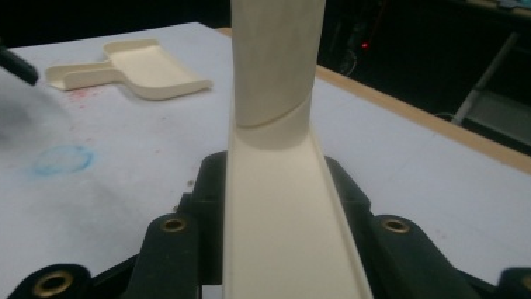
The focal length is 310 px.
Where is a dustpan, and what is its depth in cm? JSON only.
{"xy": [141, 66], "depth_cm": 45.5}
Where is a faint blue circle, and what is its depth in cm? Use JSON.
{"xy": [66, 159], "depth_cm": 28.5}
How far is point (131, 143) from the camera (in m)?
0.313
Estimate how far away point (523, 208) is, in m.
0.306
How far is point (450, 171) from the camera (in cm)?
34.0
